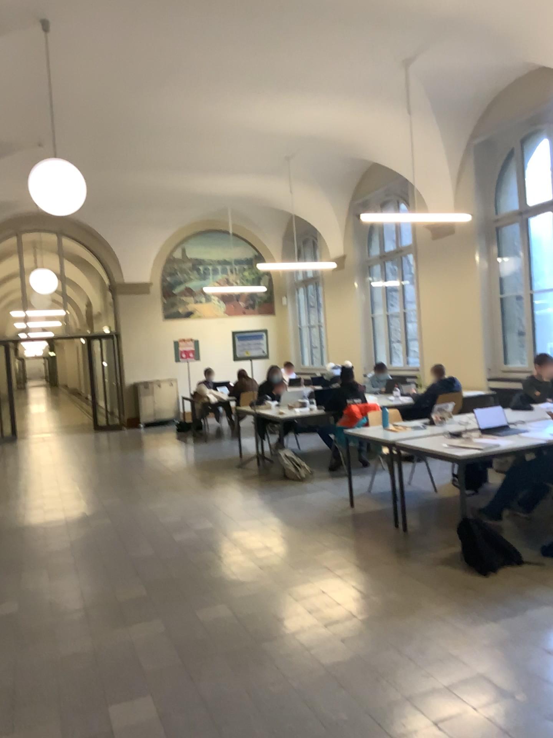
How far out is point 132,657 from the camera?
10.2 feet

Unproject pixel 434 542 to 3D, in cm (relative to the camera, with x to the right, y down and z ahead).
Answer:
(117, 132, 447)

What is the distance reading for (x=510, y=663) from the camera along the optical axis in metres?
2.81

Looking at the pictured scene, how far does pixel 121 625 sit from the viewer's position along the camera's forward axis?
11.4 feet

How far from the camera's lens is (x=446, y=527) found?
4781 mm

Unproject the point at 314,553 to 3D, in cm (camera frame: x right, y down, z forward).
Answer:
(28, 138, 437)

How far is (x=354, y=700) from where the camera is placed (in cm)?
262

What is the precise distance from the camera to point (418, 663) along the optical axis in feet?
9.44

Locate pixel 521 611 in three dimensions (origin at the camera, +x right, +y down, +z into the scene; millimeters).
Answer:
(1336, 1358, 3314)

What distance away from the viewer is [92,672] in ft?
9.84

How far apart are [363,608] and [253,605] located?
64 centimetres

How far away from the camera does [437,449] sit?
173 inches

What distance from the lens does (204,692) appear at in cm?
276

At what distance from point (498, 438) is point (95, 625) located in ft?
9.91
